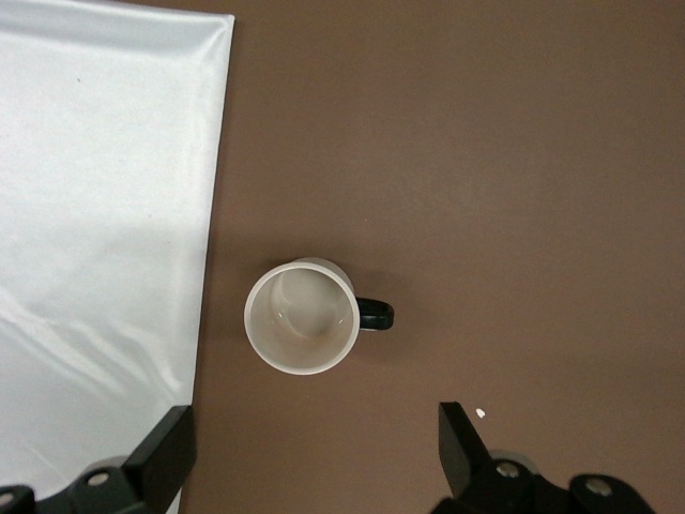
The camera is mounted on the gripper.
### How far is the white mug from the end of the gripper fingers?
Around 10.5 inches.

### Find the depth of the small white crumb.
Around 17.0 inches.

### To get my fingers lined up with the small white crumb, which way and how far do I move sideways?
6.1 inches to the right.

